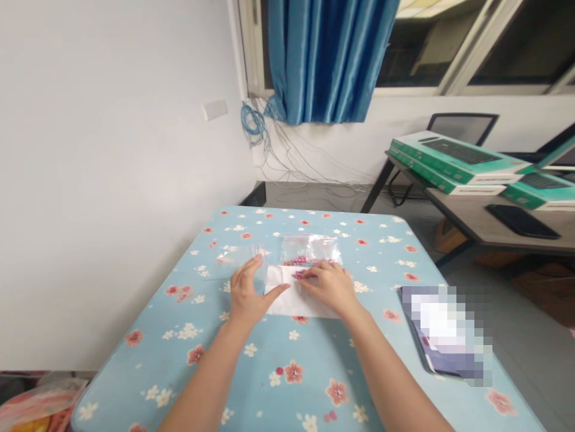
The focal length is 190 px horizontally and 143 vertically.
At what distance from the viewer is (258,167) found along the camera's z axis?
1.971m

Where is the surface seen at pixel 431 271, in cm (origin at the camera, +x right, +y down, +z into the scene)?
(31.9, 16.6, 44.9)

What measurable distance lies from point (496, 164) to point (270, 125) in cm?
154.6

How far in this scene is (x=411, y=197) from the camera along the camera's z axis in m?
1.700

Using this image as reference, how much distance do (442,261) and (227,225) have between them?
0.640 metres

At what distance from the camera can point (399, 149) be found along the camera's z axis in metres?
0.923

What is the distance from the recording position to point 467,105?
1.547 metres

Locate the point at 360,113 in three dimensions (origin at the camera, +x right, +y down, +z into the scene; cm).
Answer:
(56.6, -107.0, 155.7)

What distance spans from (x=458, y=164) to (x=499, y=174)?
0.108 metres

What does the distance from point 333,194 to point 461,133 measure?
113.0cm

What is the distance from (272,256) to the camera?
0.465 metres

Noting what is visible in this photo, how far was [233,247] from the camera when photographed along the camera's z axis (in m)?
0.489

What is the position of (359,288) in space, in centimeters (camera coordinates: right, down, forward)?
(14.6, 19.9, 40.6)

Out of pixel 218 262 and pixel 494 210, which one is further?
pixel 494 210

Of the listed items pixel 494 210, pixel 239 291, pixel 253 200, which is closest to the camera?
pixel 239 291

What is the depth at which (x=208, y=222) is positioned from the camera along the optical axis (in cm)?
58.1

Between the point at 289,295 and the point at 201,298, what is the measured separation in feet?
0.582

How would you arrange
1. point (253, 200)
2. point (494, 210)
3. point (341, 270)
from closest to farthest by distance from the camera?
1. point (341, 270)
2. point (494, 210)
3. point (253, 200)

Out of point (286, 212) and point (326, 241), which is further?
point (286, 212)

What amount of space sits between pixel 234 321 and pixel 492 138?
226.3 cm

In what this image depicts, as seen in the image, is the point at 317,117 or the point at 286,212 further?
the point at 317,117

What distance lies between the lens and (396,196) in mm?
1888

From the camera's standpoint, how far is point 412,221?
1.712 meters
